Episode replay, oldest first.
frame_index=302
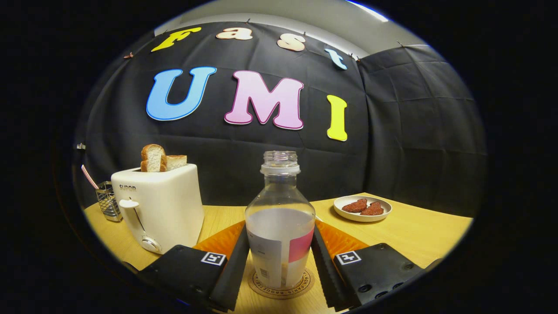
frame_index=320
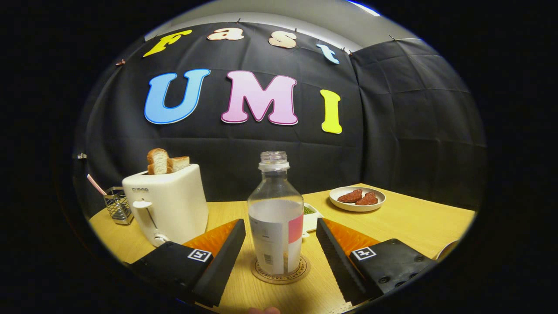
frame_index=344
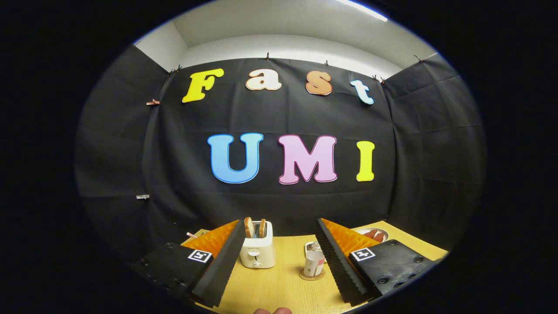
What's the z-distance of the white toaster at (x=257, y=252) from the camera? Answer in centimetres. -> 35.8
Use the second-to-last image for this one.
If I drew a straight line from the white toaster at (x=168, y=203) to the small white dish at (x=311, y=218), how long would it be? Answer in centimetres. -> 30.4
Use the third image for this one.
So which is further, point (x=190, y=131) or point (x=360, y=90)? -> point (x=360, y=90)
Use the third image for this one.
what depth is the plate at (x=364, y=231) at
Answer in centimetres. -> 58.5
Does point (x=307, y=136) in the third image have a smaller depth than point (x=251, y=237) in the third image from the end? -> No.
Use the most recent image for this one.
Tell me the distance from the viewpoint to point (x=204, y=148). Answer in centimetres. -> 69.5
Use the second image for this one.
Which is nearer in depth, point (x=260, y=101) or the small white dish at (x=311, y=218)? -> small white dish at (x=311, y=218)
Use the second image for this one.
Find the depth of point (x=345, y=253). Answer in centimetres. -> 7.1
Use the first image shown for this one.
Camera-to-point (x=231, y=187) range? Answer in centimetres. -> 50.0
